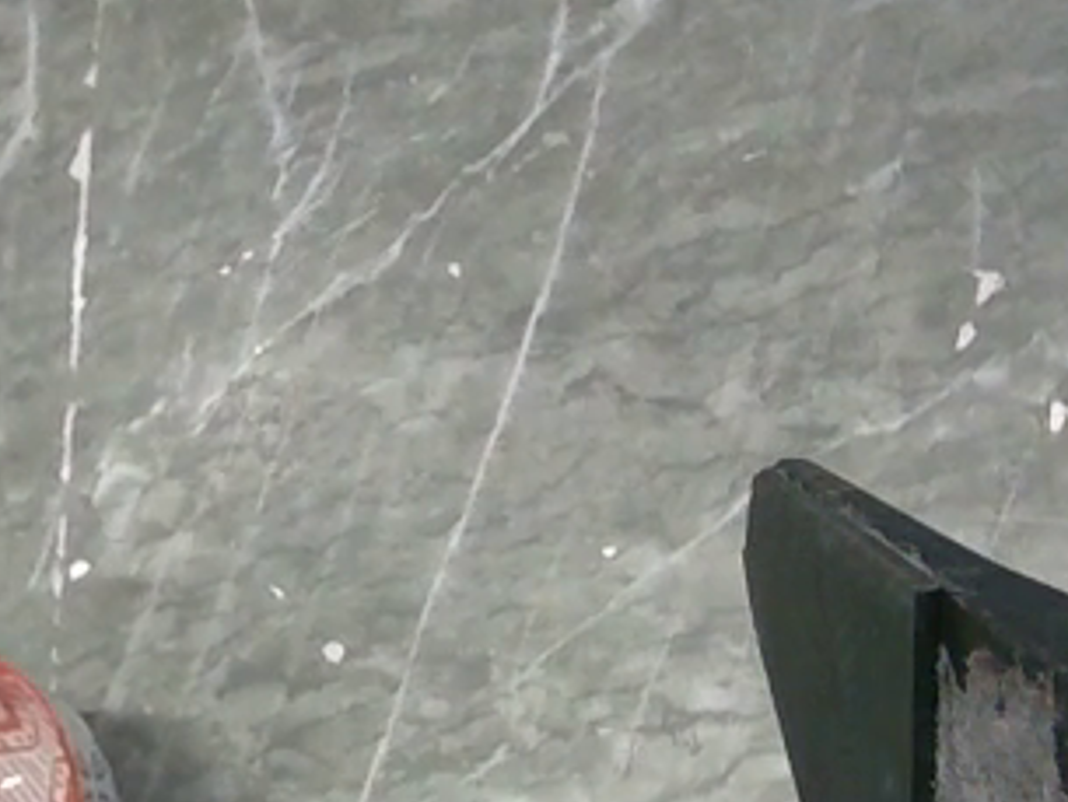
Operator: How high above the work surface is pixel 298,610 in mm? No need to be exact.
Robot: ~0mm
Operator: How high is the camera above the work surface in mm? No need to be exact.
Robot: ~400mm
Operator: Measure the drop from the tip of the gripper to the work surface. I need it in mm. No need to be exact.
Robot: ~270mm
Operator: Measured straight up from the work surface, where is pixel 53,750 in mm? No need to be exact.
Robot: ~60mm
